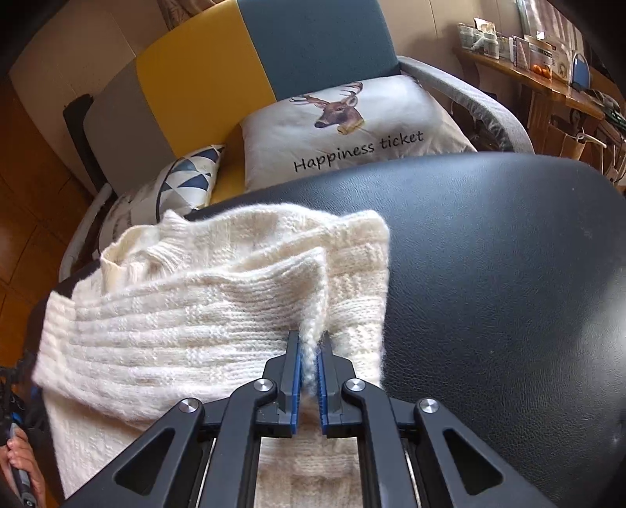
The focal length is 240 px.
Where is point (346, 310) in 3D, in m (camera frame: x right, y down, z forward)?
(0.019, 0.018, 0.118)

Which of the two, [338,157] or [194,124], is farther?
[194,124]

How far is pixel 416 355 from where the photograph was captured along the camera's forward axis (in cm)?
12.3

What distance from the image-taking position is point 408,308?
0.138 m

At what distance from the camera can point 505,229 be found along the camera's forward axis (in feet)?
0.456

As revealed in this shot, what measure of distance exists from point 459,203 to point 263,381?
0.622 feet

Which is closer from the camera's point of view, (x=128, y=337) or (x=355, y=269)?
(x=355, y=269)

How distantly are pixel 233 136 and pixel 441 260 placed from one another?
27.62 inches

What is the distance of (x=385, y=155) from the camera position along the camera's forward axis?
1.392 feet

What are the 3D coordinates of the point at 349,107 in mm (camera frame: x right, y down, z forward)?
(88, -353, 419)

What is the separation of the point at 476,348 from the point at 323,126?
0.476 meters

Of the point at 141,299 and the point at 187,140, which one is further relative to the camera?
the point at 187,140

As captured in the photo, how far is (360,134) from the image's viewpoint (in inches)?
16.35

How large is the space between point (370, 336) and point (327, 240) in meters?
0.057

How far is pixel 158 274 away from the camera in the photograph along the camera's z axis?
6.79 inches

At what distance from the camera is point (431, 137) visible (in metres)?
0.389

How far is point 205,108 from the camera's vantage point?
545mm

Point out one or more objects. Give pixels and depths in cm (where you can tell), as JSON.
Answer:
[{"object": "sofa", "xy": [204, 78], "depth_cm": 47.2}, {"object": "deer cushion", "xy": [353, 125], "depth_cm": 41.6}, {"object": "white knitted sweater", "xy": [187, 319], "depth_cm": 14.1}, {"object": "wooden shelf", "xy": [527, 81]}]
